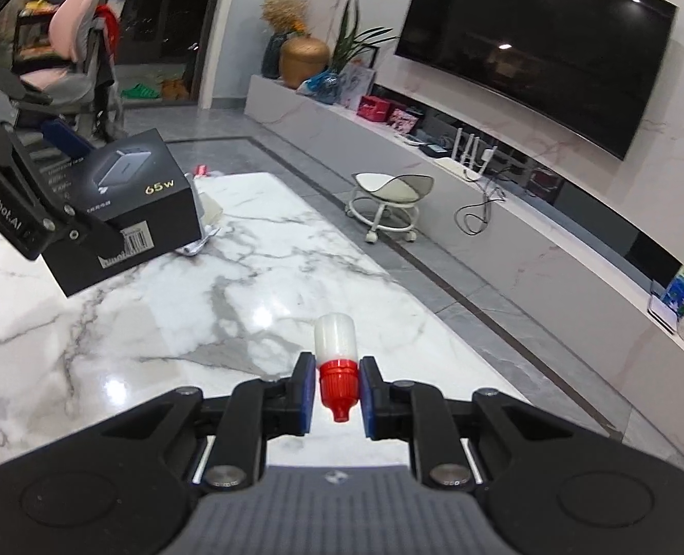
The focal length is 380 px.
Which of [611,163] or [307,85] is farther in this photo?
[307,85]

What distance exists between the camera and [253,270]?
518 millimetres

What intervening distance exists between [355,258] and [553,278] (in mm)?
1034

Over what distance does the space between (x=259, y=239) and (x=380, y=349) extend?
0.26 meters

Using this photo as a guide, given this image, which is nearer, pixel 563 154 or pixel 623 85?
pixel 623 85

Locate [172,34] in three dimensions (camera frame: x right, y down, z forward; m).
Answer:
(-1.327, -1.910, 2.375)

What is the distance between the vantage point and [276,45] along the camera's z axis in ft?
7.38

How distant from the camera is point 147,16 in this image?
216.0 centimetres

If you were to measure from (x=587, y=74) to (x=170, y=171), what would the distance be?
1.54 metres

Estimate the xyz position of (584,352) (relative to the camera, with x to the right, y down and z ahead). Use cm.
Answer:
(92.3, 28.6, 124.3)

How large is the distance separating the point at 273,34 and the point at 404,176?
190.2 cm

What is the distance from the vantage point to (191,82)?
101.18 inches

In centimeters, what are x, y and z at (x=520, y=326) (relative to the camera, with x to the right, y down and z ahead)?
(67.0, 18.6, 132.9)

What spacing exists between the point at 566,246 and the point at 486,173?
0.53m

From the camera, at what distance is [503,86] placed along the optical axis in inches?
54.55

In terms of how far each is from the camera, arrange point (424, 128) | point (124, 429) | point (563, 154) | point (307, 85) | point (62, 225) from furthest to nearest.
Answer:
point (307, 85)
point (424, 128)
point (563, 154)
point (62, 225)
point (124, 429)

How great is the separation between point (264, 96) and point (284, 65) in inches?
11.70

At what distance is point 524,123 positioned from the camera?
57.65 inches

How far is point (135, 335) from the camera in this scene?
37.2 centimetres

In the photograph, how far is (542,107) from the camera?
50.78 inches

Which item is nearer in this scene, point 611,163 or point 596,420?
point 596,420

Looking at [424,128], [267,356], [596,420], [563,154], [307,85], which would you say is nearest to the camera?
[267,356]

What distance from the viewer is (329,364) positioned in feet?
0.45
